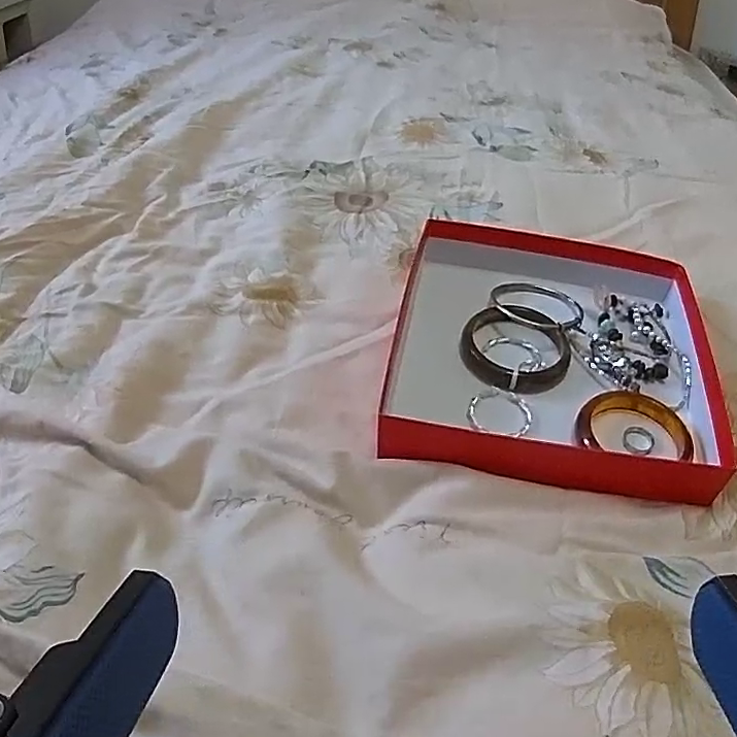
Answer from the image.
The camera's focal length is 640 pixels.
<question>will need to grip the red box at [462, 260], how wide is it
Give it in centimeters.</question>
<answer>22.1 centimeters</answer>
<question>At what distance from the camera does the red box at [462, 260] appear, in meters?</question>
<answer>0.489 meters.</answer>
